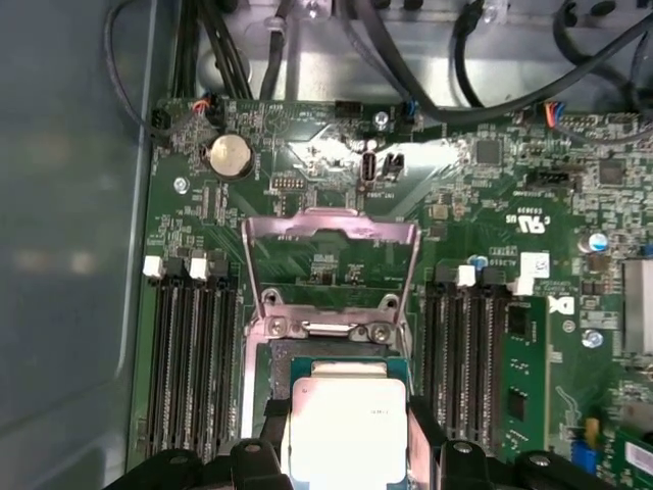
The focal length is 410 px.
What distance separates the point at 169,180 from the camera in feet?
0.64

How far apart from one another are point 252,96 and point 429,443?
0.18 meters

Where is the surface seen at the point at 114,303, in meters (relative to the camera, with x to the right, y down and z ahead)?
(-0.091, 0.024, 0.174)

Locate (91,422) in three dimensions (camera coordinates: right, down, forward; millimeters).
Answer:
(-94, 70, 161)

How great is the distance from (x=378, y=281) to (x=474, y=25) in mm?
142

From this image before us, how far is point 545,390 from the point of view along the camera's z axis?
0.496 ft

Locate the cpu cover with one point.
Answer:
(333, 227)

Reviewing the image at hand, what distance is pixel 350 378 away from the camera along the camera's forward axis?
15.1cm

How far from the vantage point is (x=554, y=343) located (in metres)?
0.18

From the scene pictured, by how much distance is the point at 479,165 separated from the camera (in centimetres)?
19.2

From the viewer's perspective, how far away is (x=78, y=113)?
0.14m

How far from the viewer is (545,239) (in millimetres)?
188

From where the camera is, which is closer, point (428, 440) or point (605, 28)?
point (428, 440)

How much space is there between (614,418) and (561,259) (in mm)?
74

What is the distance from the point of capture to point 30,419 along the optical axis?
0.419 feet

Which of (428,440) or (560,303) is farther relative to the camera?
(560,303)

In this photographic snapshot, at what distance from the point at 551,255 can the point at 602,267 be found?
0.02 meters

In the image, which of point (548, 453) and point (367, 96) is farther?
point (367, 96)
